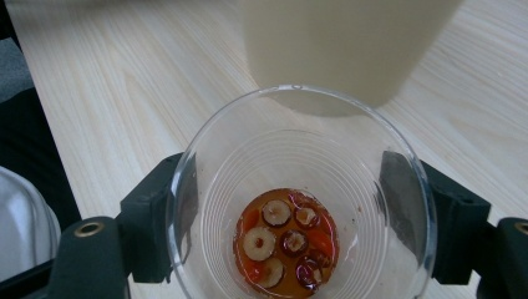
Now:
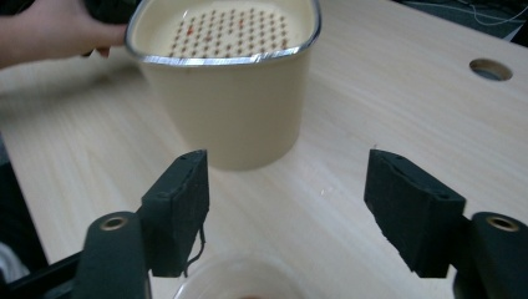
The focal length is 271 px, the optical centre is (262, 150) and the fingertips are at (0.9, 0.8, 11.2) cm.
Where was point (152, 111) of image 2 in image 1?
[206, 32]
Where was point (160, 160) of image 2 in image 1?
[218, 91]
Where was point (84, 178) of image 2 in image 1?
[120, 107]
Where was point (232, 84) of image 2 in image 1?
out of view
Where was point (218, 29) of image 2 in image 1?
out of view
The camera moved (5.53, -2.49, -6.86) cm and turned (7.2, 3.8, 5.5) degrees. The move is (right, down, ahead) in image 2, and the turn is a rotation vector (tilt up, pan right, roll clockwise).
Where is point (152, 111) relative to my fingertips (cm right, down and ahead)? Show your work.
In image 1: (206, 32)
Lens distortion: small
With the camera's turn undone = (206, 32) rotated by (-7.2, -3.8, -5.5) degrees = (181, 75)
Parallax in y = 75 - 111 = -36 px
Pixels from centre = 75 - 150 = -75 px
Depth = (focal length * move down - pixels from centre * move ahead) / parallax = (271 * (-2.49) - (-75) * (-6.86)) / (-36) = (-674.79 - 514.5) / (-36) = -1189.29 / (-36) = 33.0 cm
Right of the camera = (x - centre x) * depth / focal length = (152 - 262) * 33.0 / 271 = -13.4 cm
Down from the camera = (y - centre y) * depth / focal length = (111 - 150) * 33.0 / 271 = -4.7 cm
From the fingertips = (right, down, depth) - fingertips = (-13.4, -4.7, 33.0) - (0.9, 0.8, 11.2) = (-14.3, -5.5, 21.8) cm
Between the fingers? no
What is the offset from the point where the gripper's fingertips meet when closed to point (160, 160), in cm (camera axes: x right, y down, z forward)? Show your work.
In image 1: (218, 91)
Lens distortion: small
With the camera's turn undone = (218, 91) rotated by (-7.2, -3.8, -5.5) degrees = (196, 131)
Parallax in x = 196 - 160 = 36 px
Pixels from centre = 196 - 262 = -66 px
Depth = (focal length * move right - pixels from centre * move ahead) / parallax = (271 * 5.53 - (-66) * (-6.86)) / 36 = (1498.63 - 452.76) / 36 = 1045.87 / 36 = 29.1 cm
Right of the camera = (x - centre x) * depth / focal length = (160 - 262) * 29.1 / 271 = -11.0 cm
Down from the camera = (y - centre y) * depth / focal length = (160 - 150) * 29.1 / 271 = 1.1 cm
From the fingertips = (right, down, depth) - fingertips = (-11.0, 1.1, 29.1) - (0.9, 0.8, 11.2) = (-11.9, 0.3, 17.9) cm
Between the fingers? no
